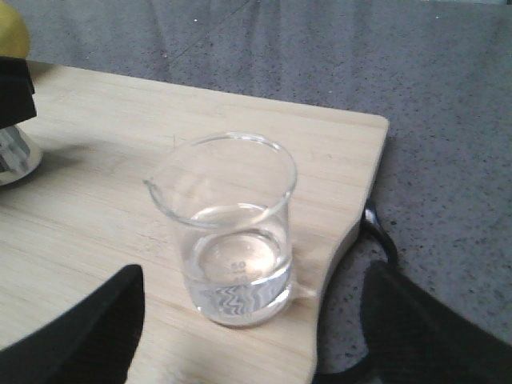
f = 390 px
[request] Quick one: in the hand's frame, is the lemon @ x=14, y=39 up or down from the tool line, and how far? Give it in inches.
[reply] It's 2.7 inches up.
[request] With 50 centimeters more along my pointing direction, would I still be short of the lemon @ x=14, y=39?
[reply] no
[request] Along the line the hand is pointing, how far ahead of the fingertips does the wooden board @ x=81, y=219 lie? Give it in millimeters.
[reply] Around 89 millimeters forward.
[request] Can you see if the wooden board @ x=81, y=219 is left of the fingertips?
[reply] yes
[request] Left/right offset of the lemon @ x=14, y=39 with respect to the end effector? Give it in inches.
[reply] 7.5 inches left or so.
